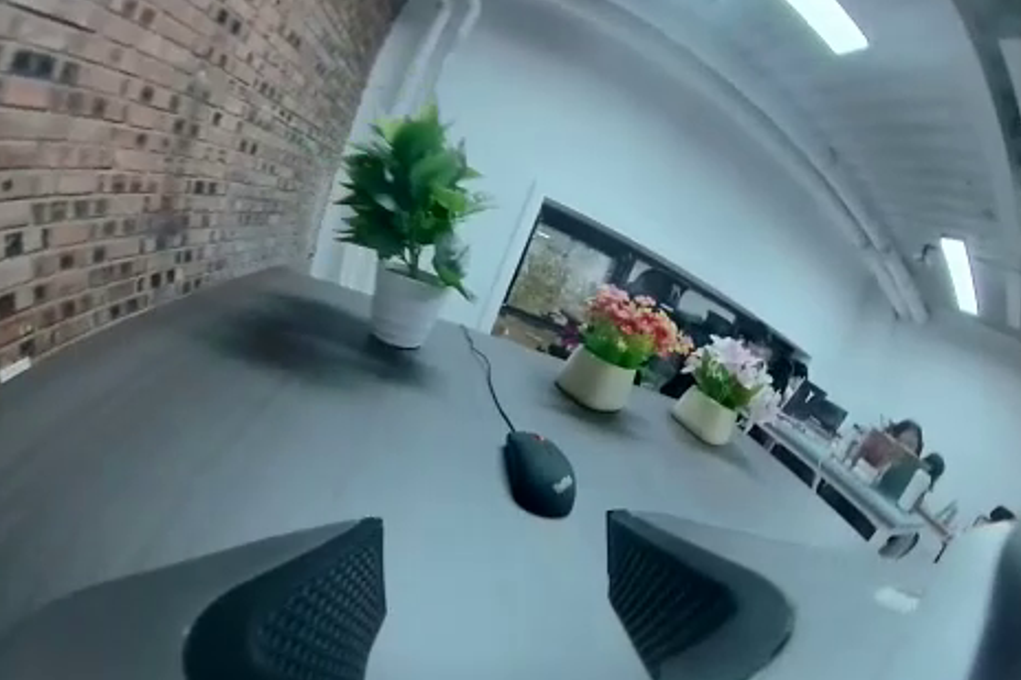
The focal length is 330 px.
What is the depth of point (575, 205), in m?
2.254
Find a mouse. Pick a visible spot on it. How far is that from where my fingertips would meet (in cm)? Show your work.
Where the fingertips would meet: pixel (515, 517), depth ≈ 11.0 cm
Mouse: pixel (542, 474), depth ≈ 27.5 cm
Forward = object depth − fingertip depth = 27.5 − 11.0 = 16.5 cm
Right of the fingertips ≈ 3.5 cm
Down from the fingertips ≈ 4.1 cm
Straight-line distance = √(forward² + right² + down²) = √(16.5² + 3.5² + 4.1²) = 17.4 cm
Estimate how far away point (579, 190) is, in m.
2.215
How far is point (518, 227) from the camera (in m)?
2.263
